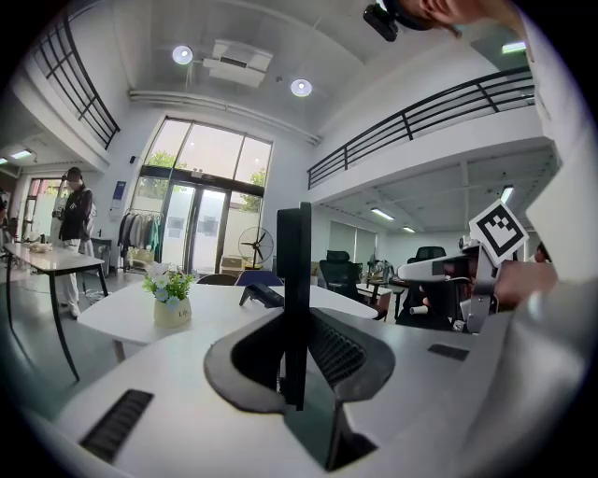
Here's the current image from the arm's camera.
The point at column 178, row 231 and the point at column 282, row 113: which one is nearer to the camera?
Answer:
point at column 178, row 231
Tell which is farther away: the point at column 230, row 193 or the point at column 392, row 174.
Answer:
point at column 230, row 193
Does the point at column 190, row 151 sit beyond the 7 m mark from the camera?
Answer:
no
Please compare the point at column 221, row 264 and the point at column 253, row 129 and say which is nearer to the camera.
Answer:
point at column 221, row 264
